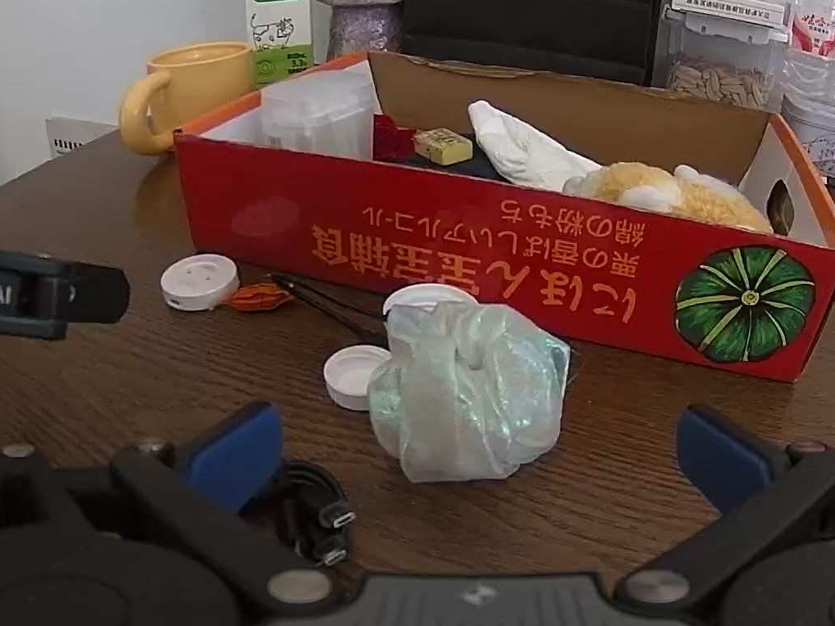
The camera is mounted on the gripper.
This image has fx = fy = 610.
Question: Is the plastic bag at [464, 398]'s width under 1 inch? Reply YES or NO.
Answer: NO

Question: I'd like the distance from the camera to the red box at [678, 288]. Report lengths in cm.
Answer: 24.3 centimetres

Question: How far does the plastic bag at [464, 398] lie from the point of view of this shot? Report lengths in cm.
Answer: 17.4 centimetres

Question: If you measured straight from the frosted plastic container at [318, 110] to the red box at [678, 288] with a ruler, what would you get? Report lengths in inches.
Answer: 7.9 inches

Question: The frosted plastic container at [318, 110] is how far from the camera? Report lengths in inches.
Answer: 12.1 inches

